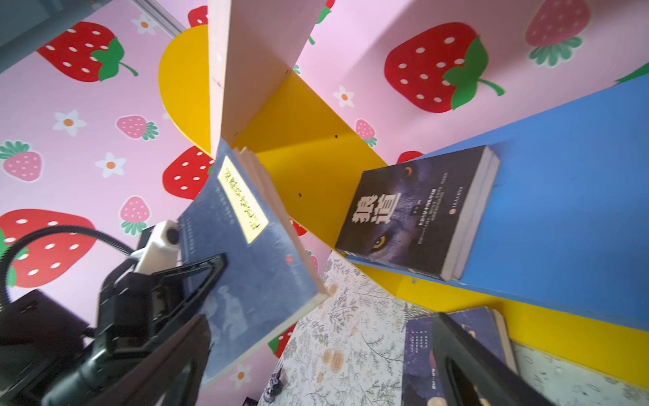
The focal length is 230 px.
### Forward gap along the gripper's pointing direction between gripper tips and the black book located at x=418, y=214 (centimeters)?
16.8

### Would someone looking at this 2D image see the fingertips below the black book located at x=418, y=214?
yes

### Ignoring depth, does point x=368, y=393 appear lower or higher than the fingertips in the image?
lower

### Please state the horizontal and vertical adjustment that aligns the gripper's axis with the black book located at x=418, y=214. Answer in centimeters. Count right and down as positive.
[11.7, 4.9]

